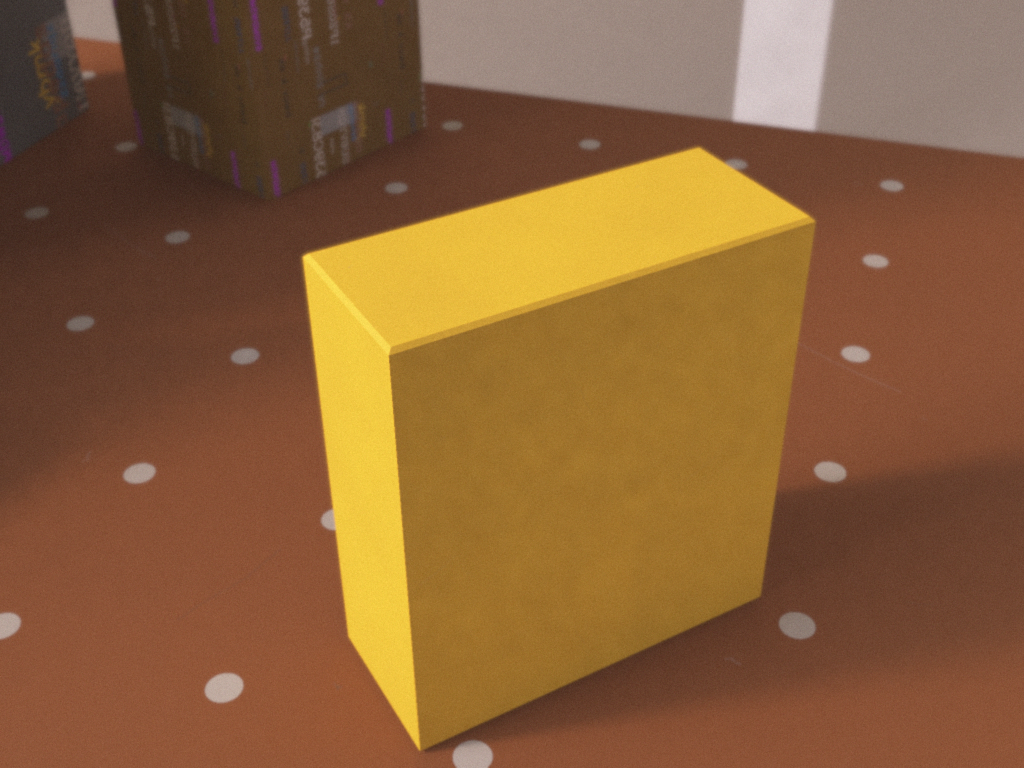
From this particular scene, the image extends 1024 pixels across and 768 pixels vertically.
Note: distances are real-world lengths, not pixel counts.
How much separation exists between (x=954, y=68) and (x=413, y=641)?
98.75 inches

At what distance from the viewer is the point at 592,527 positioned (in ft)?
0.764

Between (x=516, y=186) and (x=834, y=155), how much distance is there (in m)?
0.115

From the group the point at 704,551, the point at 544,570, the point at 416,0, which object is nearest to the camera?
the point at 544,570

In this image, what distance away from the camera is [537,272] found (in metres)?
0.206

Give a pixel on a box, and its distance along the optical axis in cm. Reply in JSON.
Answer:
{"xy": [555, 427], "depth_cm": 21.4}

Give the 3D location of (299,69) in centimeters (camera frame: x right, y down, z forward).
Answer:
(-6.9, -10.2, 41.3)

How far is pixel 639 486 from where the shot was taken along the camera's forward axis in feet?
0.766

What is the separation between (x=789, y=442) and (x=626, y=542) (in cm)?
9.3

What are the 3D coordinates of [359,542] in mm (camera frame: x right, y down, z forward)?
(-28, 29, 235)

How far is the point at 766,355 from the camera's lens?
232 millimetres

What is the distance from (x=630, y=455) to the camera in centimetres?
22.8

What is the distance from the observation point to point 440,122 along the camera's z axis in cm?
47.6

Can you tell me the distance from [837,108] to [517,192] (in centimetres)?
203.7

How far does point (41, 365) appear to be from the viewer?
34.8cm

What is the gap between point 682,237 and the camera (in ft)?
0.704

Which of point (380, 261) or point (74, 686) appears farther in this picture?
point (74, 686)

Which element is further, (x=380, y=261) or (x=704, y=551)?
(x=704, y=551)
